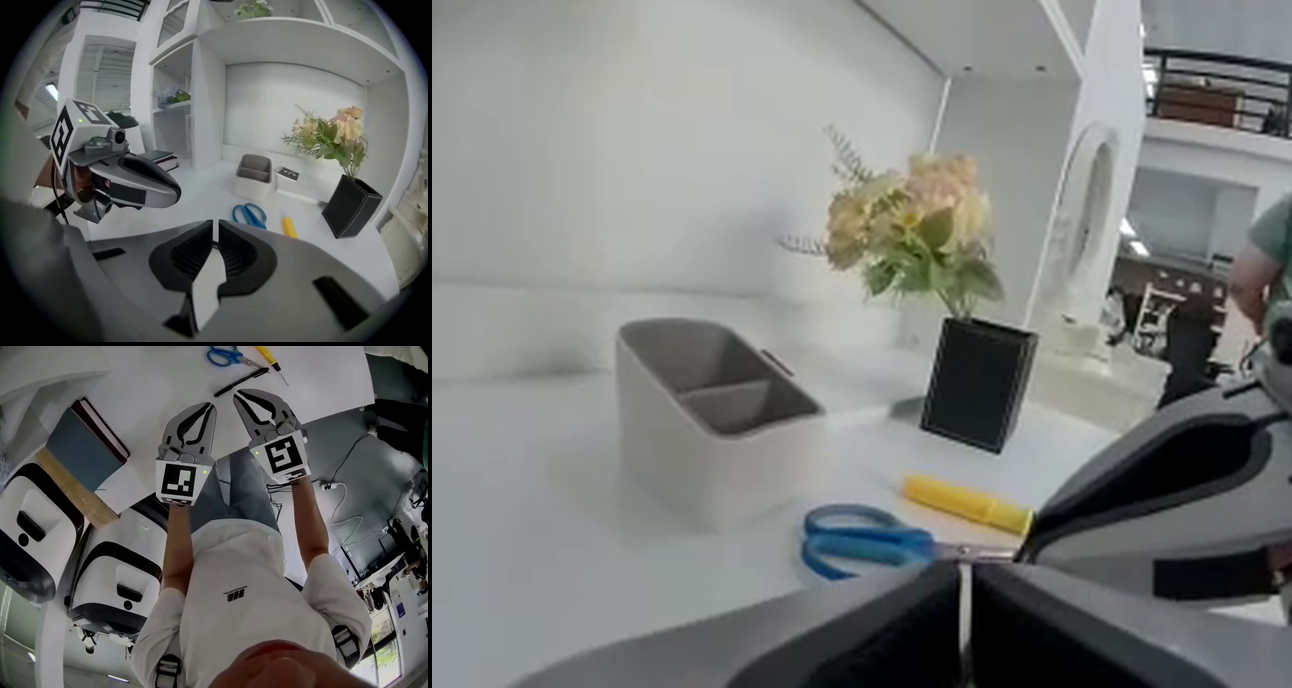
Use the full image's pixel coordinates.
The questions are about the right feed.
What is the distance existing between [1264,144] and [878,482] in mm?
4485

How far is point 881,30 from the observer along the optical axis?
58.0 cm

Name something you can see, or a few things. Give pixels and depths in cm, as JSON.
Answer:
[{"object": "grey organiser box", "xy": [708, 394], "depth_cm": 27.4}, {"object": "scissors", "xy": [867, 543], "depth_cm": 23.5}]

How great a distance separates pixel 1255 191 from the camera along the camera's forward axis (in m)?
2.754

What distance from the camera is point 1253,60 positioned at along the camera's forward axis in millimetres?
2670

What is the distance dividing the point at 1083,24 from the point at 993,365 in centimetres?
56.3

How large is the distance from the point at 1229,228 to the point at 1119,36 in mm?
3210

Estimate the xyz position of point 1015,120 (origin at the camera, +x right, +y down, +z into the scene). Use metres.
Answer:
(0.231, -0.357, 0.621)

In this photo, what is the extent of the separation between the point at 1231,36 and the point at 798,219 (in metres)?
5.049

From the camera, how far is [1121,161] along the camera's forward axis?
1652 mm

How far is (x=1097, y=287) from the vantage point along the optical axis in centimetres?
188.3

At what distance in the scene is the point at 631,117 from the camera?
1.323 ft

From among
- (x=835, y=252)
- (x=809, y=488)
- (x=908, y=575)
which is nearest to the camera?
(x=908, y=575)

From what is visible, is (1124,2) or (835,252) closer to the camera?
(835,252)

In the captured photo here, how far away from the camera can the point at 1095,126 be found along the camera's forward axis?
1248mm

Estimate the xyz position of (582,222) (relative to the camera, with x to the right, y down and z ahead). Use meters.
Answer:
(-0.272, -0.114, 0.401)

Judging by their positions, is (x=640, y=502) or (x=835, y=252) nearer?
(x=640, y=502)

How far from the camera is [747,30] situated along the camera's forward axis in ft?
1.480
